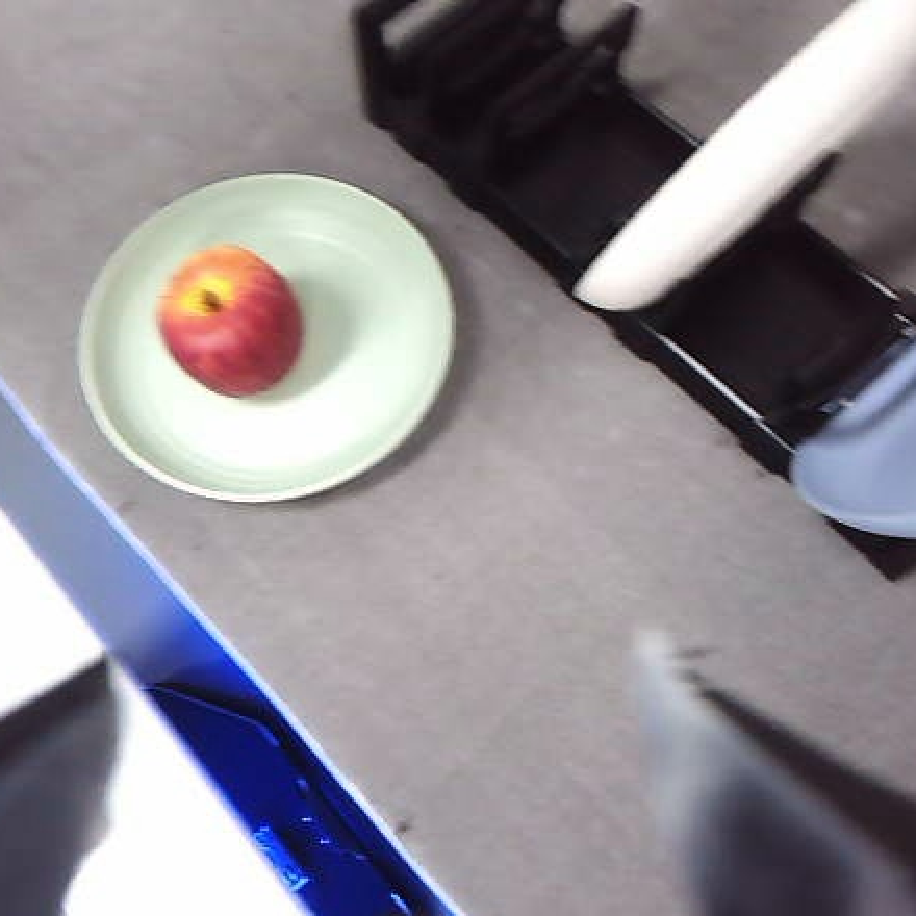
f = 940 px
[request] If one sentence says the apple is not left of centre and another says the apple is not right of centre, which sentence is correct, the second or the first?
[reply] The second
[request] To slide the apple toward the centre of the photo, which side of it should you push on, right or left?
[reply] Left
